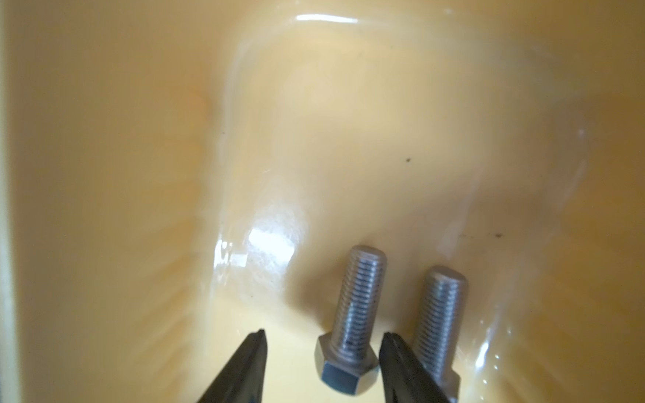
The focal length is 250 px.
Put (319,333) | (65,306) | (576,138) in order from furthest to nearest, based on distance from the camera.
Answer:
(319,333)
(576,138)
(65,306)

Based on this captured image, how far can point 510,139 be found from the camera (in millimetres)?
93

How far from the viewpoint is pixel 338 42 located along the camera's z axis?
0.09 m

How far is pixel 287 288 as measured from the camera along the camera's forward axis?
0.376 feet

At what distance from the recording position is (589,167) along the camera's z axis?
0.286 ft

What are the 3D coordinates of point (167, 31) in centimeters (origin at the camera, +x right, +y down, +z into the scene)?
(-4.3, -4.4, 6.9)

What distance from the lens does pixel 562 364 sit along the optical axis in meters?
0.09

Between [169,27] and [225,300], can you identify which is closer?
[169,27]

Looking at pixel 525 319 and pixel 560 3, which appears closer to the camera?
pixel 560 3

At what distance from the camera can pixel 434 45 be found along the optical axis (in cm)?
8.9

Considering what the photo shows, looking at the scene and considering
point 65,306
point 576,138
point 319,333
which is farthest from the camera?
point 319,333

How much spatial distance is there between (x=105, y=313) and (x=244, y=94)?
8.3 centimetres

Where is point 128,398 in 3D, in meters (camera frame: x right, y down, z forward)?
(-0.072, 0.068, 0.091)

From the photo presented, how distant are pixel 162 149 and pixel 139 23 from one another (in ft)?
0.11

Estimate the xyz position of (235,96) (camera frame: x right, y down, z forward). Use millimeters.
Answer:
(-35, -39, 98)

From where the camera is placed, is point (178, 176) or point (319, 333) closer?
point (178, 176)

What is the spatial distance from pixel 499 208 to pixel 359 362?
79 millimetres

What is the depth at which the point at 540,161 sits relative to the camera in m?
0.09

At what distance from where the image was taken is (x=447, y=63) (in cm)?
9.0

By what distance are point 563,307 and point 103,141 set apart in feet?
0.50

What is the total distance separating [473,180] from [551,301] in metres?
0.05

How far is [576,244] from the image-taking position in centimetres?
8.9
